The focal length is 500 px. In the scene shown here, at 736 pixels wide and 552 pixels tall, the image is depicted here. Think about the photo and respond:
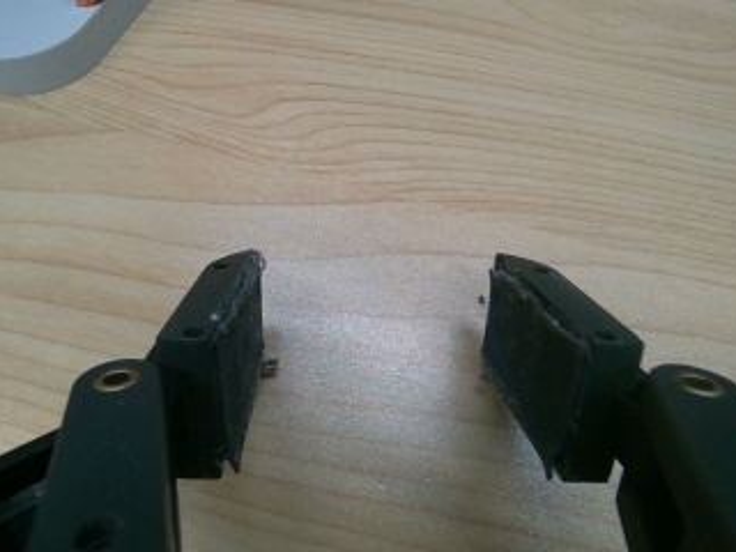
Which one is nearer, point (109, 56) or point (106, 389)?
point (106, 389)

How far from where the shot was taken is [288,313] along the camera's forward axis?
11.2 centimetres

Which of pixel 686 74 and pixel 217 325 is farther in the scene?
pixel 686 74

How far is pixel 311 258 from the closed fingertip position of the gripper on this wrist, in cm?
1.9

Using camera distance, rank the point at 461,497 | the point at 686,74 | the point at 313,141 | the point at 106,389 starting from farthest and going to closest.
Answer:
1. the point at 686,74
2. the point at 313,141
3. the point at 461,497
4. the point at 106,389

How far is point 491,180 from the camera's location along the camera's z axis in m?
0.14

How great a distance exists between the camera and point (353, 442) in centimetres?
9.9

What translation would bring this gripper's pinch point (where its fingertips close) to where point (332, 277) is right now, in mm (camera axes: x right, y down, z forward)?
(-10, -6, 5)

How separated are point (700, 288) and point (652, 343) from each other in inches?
0.84

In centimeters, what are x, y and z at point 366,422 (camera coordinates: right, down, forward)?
(0.0, 3.0, 10.2)

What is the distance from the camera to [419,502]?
0.312 feet

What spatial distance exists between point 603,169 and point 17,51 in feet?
0.54

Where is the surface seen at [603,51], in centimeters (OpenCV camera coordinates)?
(7.5, -7.2, 16.5)

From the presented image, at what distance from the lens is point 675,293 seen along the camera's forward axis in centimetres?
12.2

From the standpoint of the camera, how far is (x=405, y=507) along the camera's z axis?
0.09 m

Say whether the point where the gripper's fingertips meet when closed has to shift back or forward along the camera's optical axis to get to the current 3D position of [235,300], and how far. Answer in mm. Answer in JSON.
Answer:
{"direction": "back", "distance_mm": 36}

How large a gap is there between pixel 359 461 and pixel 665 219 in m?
0.10

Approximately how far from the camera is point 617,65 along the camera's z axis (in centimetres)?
16.2

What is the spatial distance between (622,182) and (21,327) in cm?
15.3

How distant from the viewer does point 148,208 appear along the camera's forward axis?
12.3 centimetres

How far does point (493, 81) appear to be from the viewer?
0.508 ft

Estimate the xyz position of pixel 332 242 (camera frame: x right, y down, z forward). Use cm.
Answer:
(-0.9, -0.8, 12.2)

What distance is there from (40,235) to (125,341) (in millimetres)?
38

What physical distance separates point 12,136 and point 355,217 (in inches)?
3.89

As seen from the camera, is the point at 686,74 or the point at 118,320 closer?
the point at 118,320

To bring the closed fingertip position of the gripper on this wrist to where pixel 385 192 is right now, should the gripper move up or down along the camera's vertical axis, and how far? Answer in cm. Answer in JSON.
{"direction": "up", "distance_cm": 2.8}

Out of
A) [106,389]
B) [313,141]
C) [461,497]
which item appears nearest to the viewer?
[106,389]
